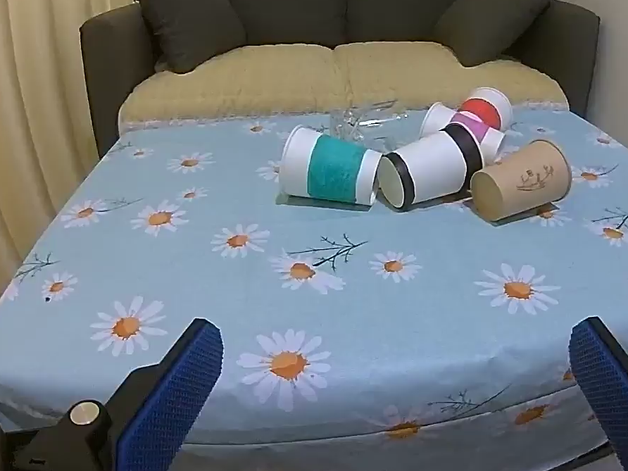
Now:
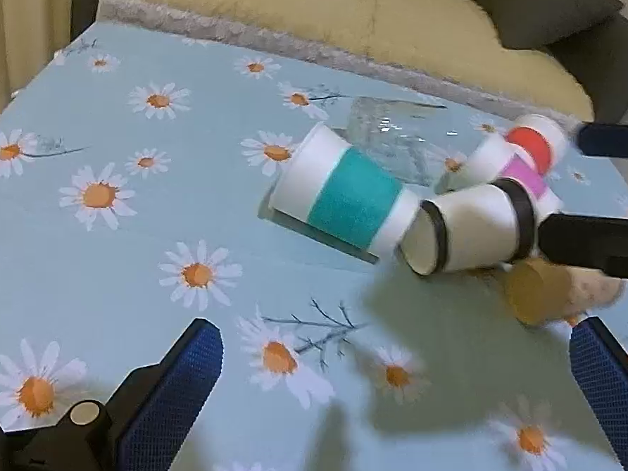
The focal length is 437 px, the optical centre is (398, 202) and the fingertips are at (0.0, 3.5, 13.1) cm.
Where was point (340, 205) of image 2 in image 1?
[326, 169]
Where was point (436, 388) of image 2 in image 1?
[427, 269]
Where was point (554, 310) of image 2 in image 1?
[516, 204]
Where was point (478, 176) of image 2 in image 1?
[429, 131]
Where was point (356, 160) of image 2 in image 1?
[330, 140]
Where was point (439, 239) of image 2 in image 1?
[404, 177]
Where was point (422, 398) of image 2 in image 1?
[415, 276]
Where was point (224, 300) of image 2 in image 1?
[259, 249]
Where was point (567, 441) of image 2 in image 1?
[554, 288]
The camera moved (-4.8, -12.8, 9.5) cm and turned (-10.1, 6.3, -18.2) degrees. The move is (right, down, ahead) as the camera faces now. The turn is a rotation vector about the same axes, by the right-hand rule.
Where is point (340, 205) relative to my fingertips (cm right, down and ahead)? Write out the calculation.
Match in image 1: (326, 169)
Lens distortion: small
Without the rotation = (326, 169) rotated by (10.1, -6.3, 18.2) degrees = (300, 59)
Disparity in y = 59 - 205 = -146 px
Pixels from centre = 59 - 202 = -143 px
Depth = (focal length * move down - pixels from centre * move ahead) / disparity = (437 * (-12.8) - (-143) * 9.5) / (-146) = (-5593.6 - (-1358.5)) / (-146) = -4235.1 / (-146) = 29.0 cm
Right of the camera = (x - centre x) * depth / focal length = (340 - 398) * 29.0 / 437 = -3.8 cm
Down from the camera = (y - centre y) * depth / focal length = (205 - 202) * 29.0 / 437 = 0.2 cm
From the fingertips = (right, down, depth) - fingertips = (-3.8, 0.2, 29.0) - (0.0, 3.5, 13.1) = (-3.8, -3.3, 15.9) cm
Between the fingers? no
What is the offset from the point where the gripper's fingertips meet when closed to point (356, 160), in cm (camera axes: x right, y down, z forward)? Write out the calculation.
Match in image 1: (330, 140)
Lens distortion: small
Without the rotation = (330, 140) rotated by (10.1, -6.3, 18.2) degrees = (313, 30)
Disparity in y = 30 - 160 = -130 px
Pixels from centre = 30 - 202 = -172 px
Depth = (focal length * move down - pixels from centre * move ahead) / disparity = (437 * (-12.8) - (-172) * 9.5) / (-130) = (-5593.6 - (-1634)) / (-130) = -3959.6 / (-130) = 30.5 cm
Right of the camera = (x - centre x) * depth / focal length = (356 - 398) * 30.5 / 437 = -2.9 cm
Down from the camera = (y - centre y) * depth / focal length = (160 - 202) * 30.5 / 437 = -2.9 cm
From the fingertips = (right, down, depth) - fingertips = (-2.9, -2.9, 30.5) - (0.0, 3.5, 13.1) = (-2.9, -6.4, 17.4) cm
Between the fingers? no
